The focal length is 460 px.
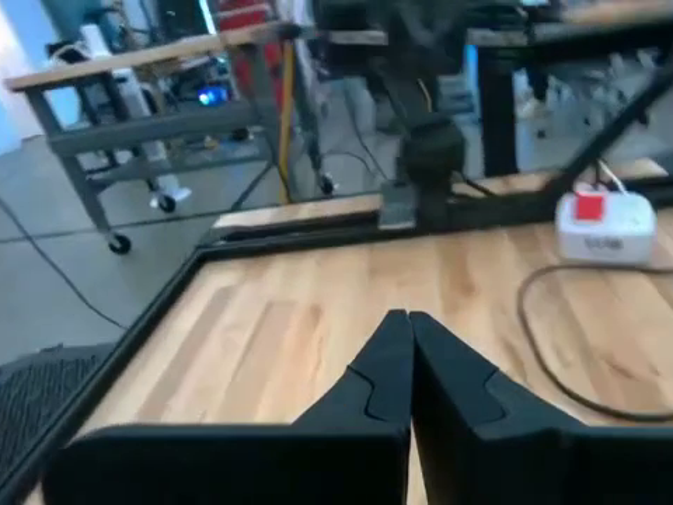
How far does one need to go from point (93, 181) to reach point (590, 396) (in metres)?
2.620

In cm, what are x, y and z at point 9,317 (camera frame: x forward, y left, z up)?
(219.5, 151.2, -30.3)

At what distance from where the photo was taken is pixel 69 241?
2851 millimetres

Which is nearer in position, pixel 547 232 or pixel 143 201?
pixel 547 232

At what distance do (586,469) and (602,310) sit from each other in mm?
470

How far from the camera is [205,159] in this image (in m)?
2.501

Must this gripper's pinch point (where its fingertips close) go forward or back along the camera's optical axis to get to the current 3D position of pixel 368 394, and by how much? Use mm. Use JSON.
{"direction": "back", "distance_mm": 43}

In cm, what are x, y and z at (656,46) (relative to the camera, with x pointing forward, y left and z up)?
(50.7, -37.9, 24.3)

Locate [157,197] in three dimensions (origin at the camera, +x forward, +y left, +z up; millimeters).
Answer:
(2963, 1127, 351)

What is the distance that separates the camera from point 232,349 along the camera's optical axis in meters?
0.513

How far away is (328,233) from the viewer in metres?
0.675

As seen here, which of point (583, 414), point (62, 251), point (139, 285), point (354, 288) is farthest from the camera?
point (62, 251)

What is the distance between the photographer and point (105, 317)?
1.963 meters

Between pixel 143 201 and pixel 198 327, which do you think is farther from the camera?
pixel 143 201

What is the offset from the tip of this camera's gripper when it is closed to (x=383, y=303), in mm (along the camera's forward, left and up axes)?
(416, -37, -39)

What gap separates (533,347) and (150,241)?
247.2 centimetres

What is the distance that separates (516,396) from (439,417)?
15 mm

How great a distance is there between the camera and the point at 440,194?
609mm

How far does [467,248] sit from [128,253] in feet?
7.626

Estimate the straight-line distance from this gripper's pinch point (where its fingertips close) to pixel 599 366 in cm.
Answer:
35.0

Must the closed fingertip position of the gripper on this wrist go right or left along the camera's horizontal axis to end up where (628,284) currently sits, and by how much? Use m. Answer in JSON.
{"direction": "right", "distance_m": 0.290}

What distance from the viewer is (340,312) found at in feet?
1.730

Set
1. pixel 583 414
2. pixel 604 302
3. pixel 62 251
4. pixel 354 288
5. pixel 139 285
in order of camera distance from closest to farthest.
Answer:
pixel 583 414
pixel 604 302
pixel 354 288
pixel 139 285
pixel 62 251

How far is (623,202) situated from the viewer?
0.516 meters

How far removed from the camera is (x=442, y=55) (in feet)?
1.595

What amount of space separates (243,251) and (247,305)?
5.26 inches

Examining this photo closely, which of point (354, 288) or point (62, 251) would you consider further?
point (62, 251)
